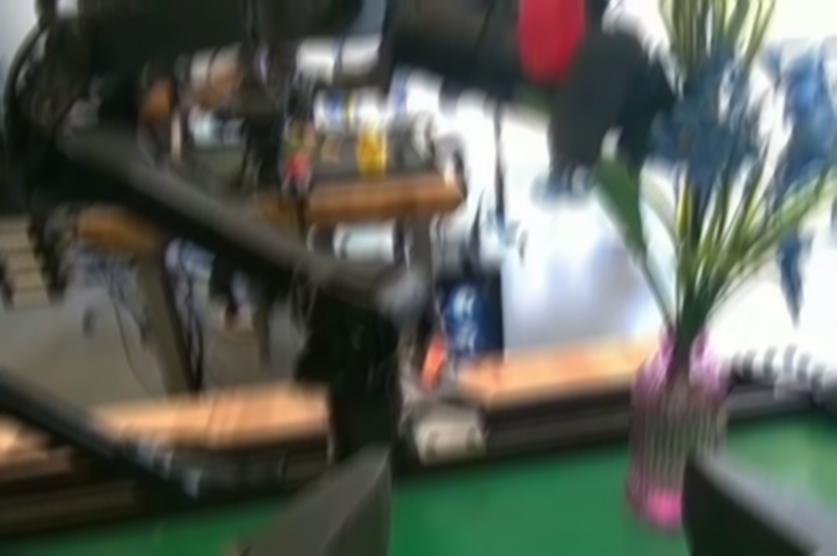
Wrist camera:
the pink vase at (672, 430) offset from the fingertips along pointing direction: 29.3 centimetres
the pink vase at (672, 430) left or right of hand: Right
